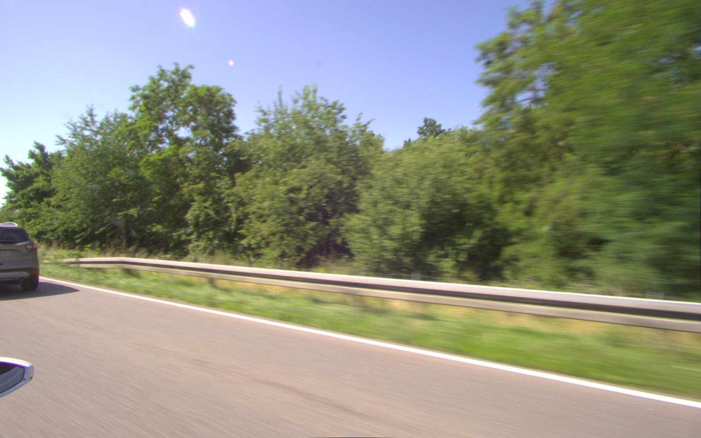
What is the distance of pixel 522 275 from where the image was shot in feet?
45.9

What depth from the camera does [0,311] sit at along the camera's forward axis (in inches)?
262

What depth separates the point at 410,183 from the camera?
15273mm

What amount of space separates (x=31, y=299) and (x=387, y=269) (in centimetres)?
1257

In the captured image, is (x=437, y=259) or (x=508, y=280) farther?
(x=437, y=259)

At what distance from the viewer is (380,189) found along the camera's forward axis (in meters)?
16.0

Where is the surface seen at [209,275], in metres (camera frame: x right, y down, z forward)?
(-3.20, 1.07, 8.14)

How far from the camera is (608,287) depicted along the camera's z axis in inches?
450

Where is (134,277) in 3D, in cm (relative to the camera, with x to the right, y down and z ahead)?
(-608, 140, 1006)

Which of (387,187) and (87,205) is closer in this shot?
(387,187)

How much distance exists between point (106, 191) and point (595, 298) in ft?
92.0

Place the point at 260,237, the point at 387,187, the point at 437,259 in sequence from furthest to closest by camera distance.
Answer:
1. the point at 260,237
2. the point at 437,259
3. the point at 387,187

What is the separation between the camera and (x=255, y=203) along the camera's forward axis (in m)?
20.6

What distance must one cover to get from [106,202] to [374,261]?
1973cm

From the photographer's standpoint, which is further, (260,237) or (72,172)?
(72,172)

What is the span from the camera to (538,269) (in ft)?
43.5

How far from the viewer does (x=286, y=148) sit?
820 inches

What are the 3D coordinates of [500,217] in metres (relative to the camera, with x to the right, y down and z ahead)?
(6.80, -0.35, 16.34)

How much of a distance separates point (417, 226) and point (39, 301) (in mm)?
11538

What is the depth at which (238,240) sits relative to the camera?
70.5 ft

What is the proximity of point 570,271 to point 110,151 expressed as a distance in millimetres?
25369

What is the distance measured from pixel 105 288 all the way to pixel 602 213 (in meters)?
13.4

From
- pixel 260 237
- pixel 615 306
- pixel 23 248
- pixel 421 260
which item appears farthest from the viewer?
pixel 260 237
